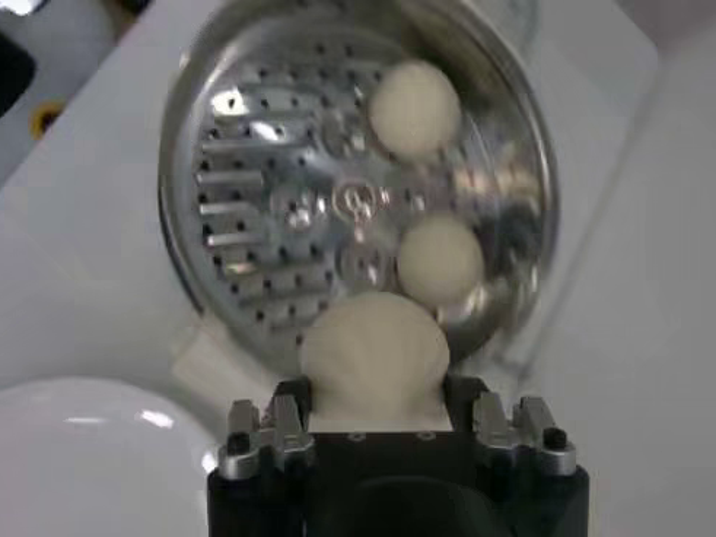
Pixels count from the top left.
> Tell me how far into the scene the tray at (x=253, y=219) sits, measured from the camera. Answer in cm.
Close to 36.2 cm.
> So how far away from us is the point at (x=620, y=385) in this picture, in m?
I'd estimate 0.645 m.
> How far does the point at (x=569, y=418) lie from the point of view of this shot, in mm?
About 623 mm from the camera.
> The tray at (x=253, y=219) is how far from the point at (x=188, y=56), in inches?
Straight line: 4.7 in.
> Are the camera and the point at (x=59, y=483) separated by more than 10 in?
Yes.
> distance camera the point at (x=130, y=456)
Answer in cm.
Approximately 44.7 cm.
